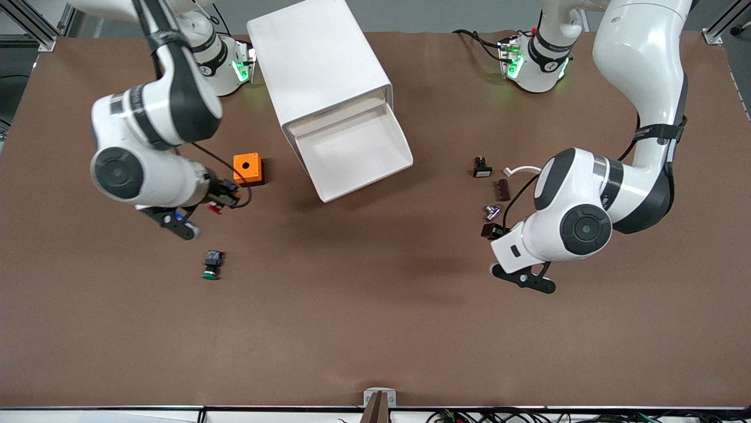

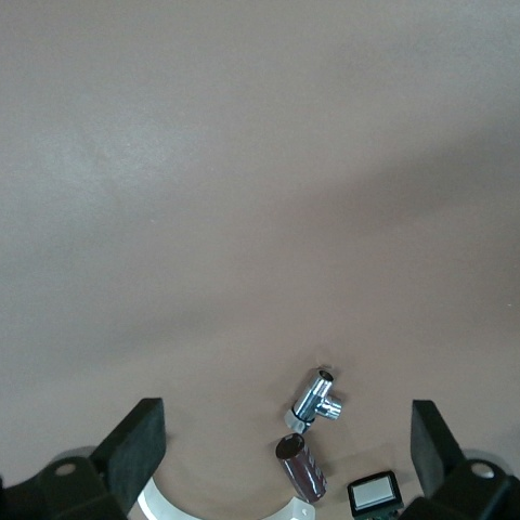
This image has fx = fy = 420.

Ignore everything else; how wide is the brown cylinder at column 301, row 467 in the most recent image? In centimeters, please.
about 2.9cm
